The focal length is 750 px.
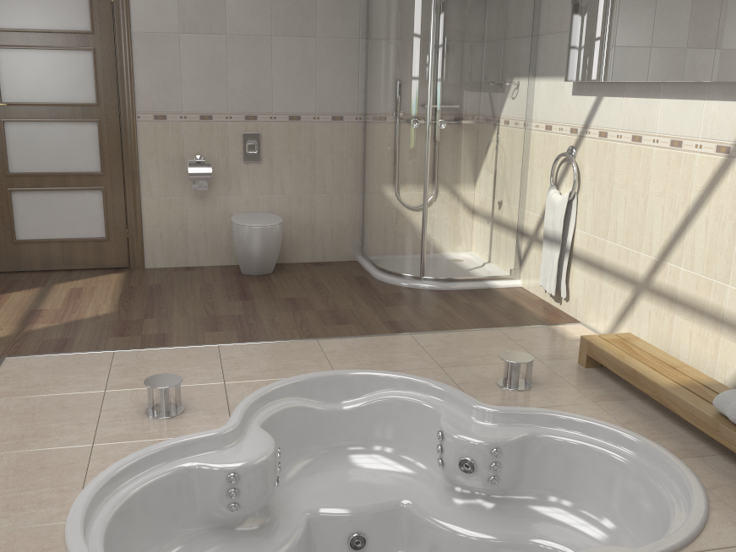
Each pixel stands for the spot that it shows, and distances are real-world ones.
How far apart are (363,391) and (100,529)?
4.61 feet

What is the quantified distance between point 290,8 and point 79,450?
3.45 metres

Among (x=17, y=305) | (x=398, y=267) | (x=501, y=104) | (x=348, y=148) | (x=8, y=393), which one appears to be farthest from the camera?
(x=348, y=148)

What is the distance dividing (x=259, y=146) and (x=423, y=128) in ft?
4.01

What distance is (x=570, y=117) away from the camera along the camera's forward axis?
4.26m

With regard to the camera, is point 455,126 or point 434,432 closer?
point 434,432

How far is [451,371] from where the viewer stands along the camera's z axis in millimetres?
3449

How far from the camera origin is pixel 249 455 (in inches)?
107

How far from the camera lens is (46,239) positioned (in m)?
5.03

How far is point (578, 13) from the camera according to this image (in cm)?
399

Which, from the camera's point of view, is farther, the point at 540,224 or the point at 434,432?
the point at 540,224

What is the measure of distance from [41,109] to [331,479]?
3.20 m

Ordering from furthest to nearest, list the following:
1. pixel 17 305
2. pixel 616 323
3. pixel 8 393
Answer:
pixel 17 305 → pixel 616 323 → pixel 8 393

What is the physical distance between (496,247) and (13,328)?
9.52 feet

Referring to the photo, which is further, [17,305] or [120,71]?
[120,71]

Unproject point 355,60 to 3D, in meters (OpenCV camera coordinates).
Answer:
(-0.09, -1.50, 5.22)

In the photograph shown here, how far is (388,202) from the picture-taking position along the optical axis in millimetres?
4924

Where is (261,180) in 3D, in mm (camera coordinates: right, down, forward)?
(-749, -674, 5267)

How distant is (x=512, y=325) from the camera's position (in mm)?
4146

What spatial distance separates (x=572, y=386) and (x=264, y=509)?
143 centimetres

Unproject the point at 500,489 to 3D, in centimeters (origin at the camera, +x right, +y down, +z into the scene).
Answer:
(53, 85, 298)

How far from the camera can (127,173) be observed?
503cm

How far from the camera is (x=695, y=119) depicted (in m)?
3.25
